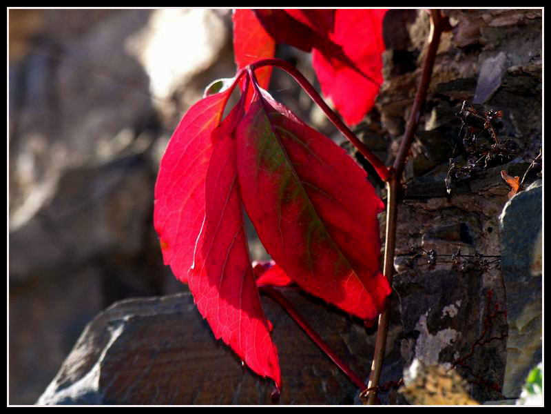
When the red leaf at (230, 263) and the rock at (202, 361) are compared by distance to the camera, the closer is the red leaf.
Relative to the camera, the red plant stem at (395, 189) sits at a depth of 36.5 cm.
